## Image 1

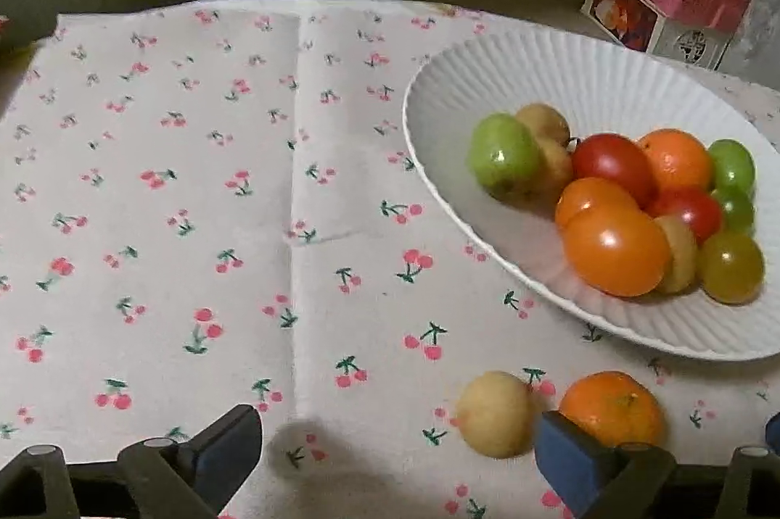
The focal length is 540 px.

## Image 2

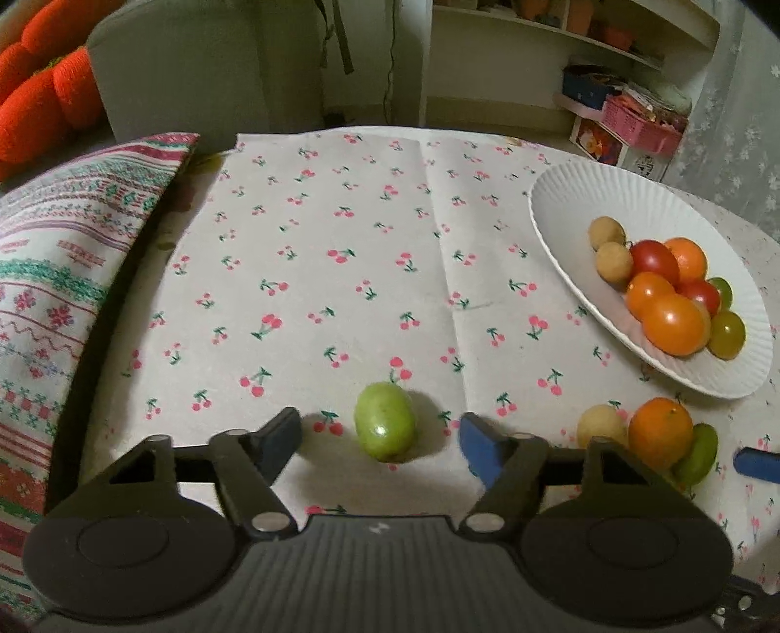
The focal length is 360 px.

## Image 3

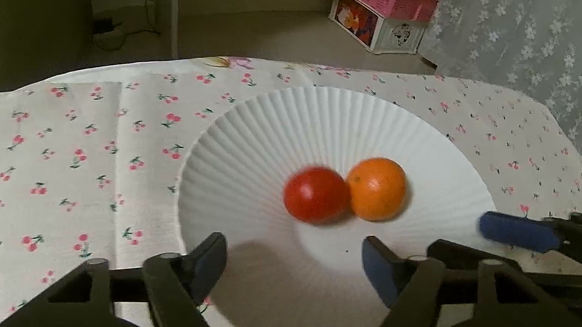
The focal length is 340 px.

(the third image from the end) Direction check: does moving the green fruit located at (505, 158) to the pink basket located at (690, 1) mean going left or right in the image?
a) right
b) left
a
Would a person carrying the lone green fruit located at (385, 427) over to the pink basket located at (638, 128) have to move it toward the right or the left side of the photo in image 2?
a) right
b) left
a
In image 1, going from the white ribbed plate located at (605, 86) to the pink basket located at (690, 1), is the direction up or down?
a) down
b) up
b
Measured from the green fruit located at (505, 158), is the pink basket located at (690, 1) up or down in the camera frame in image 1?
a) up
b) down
a
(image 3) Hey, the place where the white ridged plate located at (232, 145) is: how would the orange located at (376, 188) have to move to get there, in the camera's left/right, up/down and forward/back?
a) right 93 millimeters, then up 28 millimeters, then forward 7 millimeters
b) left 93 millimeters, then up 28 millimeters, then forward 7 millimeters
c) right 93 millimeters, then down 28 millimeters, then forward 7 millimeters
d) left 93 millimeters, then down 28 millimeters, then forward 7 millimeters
b
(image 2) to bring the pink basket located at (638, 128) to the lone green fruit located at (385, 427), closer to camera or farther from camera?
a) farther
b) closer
b
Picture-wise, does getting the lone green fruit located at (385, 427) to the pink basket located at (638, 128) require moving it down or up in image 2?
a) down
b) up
b
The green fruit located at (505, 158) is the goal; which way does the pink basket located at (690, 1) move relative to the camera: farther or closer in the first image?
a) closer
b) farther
a
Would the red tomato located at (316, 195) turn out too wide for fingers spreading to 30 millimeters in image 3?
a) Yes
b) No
a
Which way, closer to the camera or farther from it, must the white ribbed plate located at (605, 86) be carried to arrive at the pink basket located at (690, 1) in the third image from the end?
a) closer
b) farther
b
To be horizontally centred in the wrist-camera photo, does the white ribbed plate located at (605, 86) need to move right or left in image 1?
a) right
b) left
b
